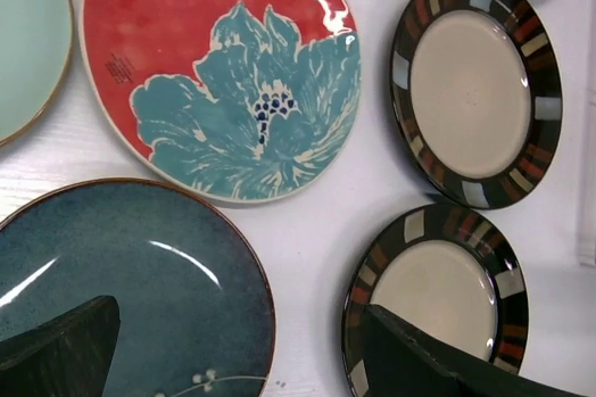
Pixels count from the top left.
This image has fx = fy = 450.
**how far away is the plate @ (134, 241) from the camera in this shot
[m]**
Approx. 0.305 m.

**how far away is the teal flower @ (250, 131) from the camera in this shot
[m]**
Approx. 0.338 m.

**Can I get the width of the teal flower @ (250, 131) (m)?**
Approx. 0.153 m.

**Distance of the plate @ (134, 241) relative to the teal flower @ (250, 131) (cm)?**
Approx. 12.0 cm.

